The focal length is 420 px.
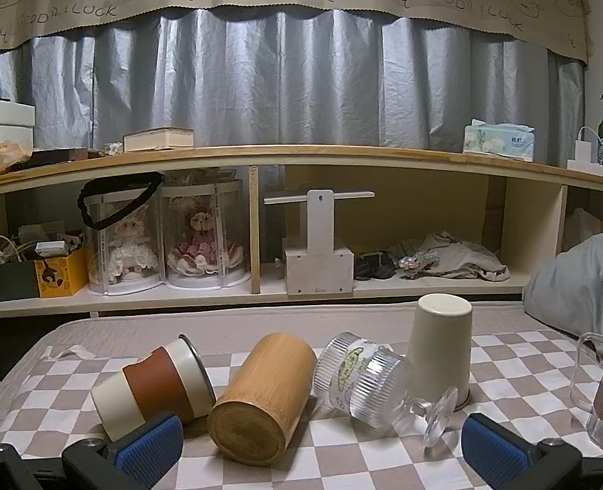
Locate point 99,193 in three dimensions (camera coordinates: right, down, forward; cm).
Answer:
(-40.6, -11.6, 78.6)

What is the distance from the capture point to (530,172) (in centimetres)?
81.4

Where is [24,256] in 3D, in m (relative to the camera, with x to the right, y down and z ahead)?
(-0.621, -0.001, 0.805)

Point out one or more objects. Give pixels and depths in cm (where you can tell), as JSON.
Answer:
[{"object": "ribbed stemmed glass", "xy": [380, 386]}, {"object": "cream cup", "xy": [440, 346], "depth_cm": 37.3}, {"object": "cream-and-rust tumbler", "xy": [153, 386], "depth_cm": 33.2}, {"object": "bed", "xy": [12, 392]}, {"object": "brown-and-white checkered cloth", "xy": [323, 477], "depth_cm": 30.0}, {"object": "bamboo cup", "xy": [261, 397], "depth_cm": 30.8}]

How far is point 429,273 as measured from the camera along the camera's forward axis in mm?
908

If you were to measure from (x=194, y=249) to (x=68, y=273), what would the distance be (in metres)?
0.285

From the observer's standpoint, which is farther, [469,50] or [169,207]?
[469,50]

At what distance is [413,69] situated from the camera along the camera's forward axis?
1041mm

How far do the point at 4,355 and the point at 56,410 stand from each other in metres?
0.621

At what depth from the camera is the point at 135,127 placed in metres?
1.019

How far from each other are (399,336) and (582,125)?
1.043 meters

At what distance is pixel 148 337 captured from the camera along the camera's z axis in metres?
0.649

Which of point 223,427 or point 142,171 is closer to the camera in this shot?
point 223,427

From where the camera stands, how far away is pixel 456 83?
1069mm

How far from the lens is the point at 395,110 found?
1056 mm

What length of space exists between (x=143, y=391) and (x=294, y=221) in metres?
0.653

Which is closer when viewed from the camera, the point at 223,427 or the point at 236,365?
the point at 223,427

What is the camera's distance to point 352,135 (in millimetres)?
1058
